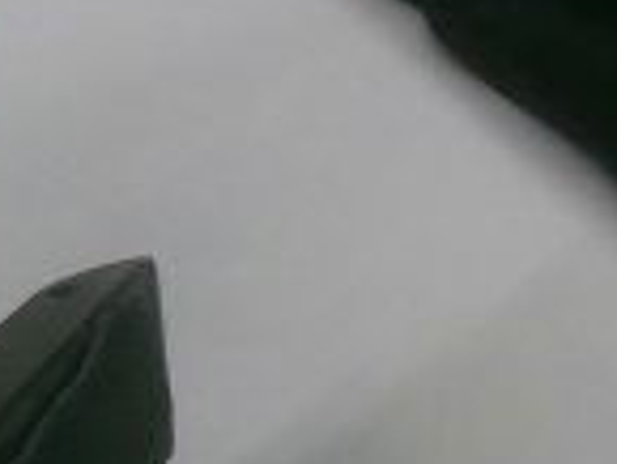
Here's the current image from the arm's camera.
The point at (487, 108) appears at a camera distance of 17.6 centimetres.
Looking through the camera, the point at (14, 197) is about 15.8 centimetres away.
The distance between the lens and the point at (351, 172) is 16.5 centimetres.
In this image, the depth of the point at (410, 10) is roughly 19.0 centimetres.
